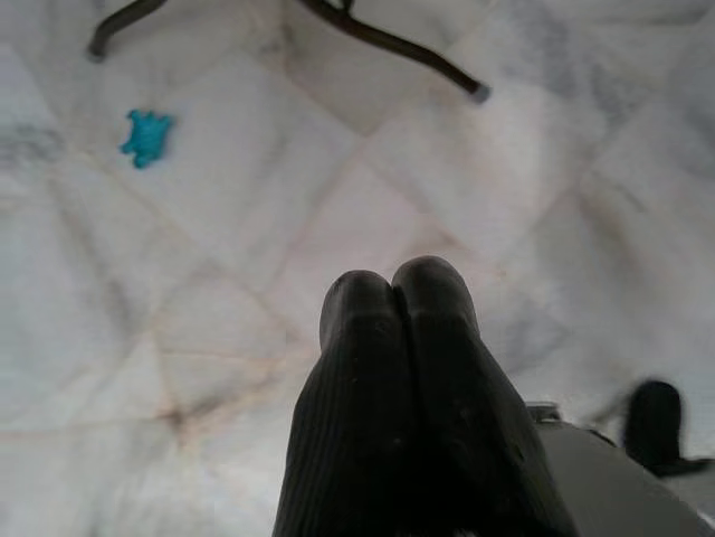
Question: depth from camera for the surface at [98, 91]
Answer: 77.8 centimeters.

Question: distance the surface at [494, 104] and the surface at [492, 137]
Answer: 5.1 centimeters.

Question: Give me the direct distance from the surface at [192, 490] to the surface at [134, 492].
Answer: 8.8 centimeters.

